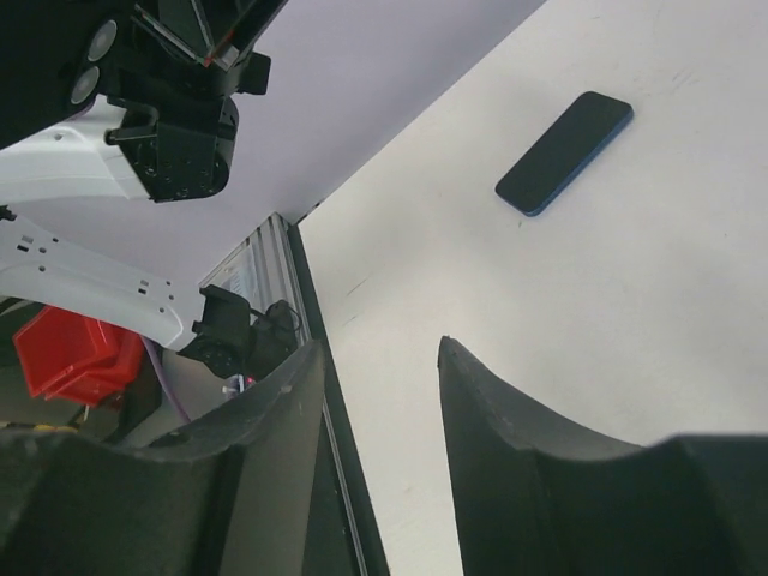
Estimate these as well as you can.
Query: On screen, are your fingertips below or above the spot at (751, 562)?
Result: above
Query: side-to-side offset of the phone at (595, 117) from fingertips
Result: right by 21.9 centimetres
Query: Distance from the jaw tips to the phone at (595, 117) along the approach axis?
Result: 36.5 centimetres
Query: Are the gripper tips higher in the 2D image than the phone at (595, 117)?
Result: no
